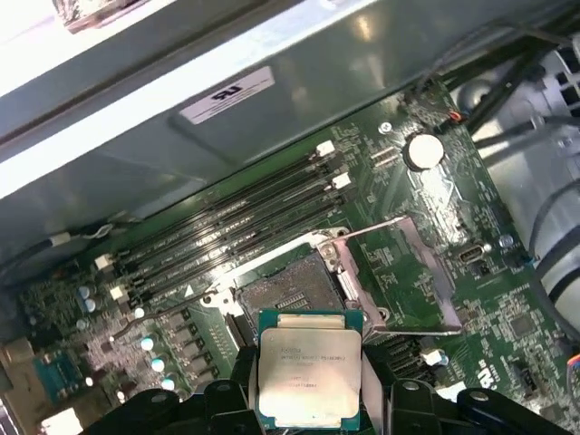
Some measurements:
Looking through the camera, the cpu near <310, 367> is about 0.152 metres away.
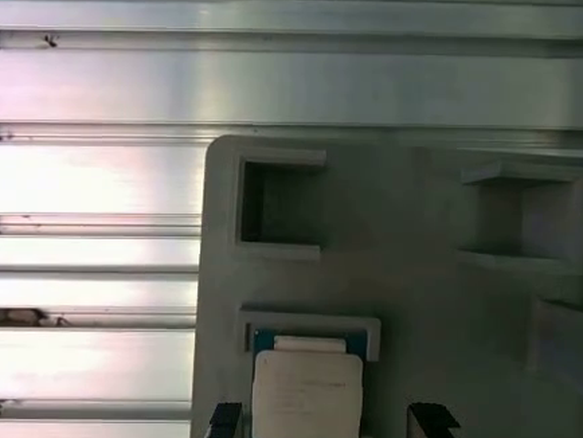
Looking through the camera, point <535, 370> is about 0.223 metres away.
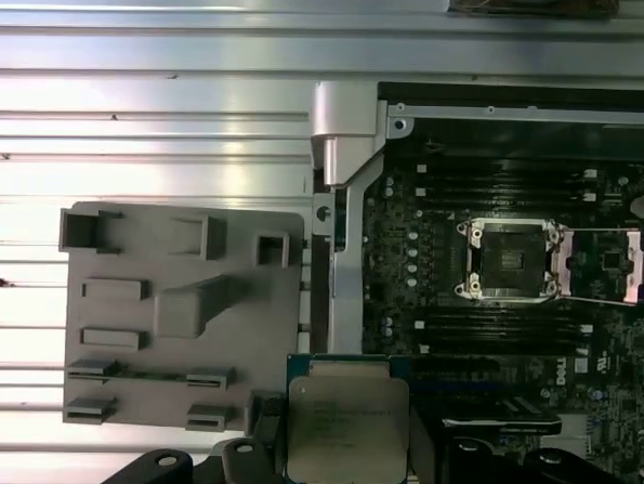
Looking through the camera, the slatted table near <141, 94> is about 0.407 metres away.
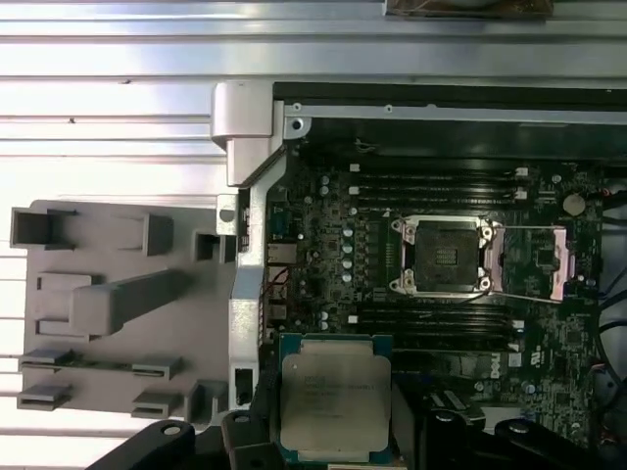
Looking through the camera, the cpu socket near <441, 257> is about 0.358 metres away.
